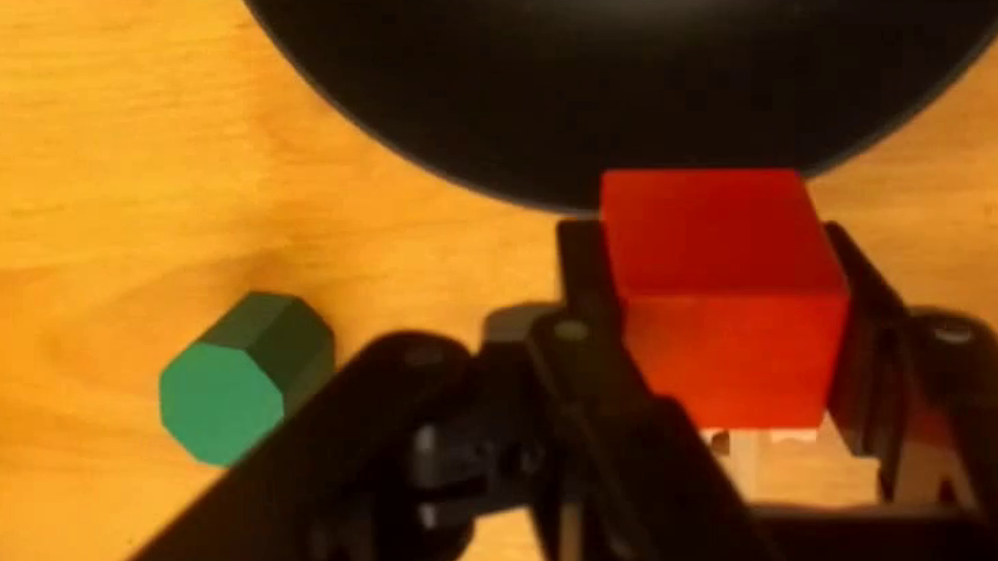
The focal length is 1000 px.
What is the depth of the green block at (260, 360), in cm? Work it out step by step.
Physical span ≈ 5.1 cm
Opposite edges: (175, 437), (315, 312)
Span in the image = √((315 - 175)² + (437 - 312)²) = 188 px
Distance = focal length × physical span / span in the image = 1000 × 5.1 / 188 = 27.1 cm
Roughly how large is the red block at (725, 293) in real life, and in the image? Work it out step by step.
Physical span ≈ 4.2 cm
Opposite edges: (725, 170), (725, 428)
Span in the image = 428 - 170 = 258 px
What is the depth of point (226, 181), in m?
0.293
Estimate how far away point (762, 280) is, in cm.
14.1
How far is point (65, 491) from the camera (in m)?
0.340
